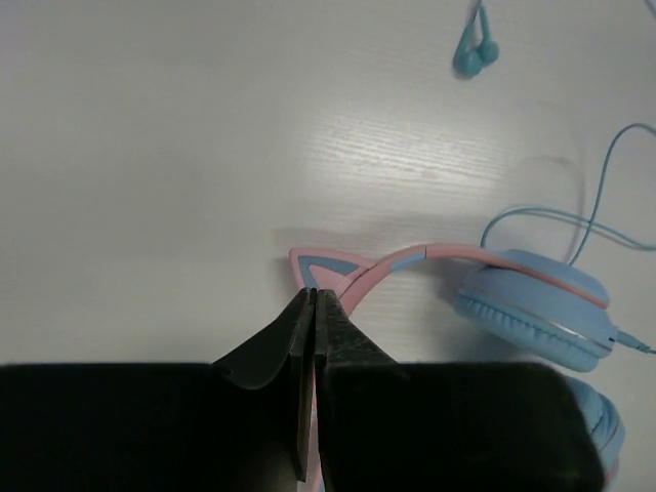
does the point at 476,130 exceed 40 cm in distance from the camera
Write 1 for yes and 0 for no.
0
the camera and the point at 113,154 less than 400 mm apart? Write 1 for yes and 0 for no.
1
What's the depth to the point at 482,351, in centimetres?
28.2 cm
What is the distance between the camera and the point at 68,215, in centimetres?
24.0 cm
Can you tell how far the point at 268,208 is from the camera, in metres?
0.258 m
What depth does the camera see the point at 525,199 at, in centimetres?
28.6 cm
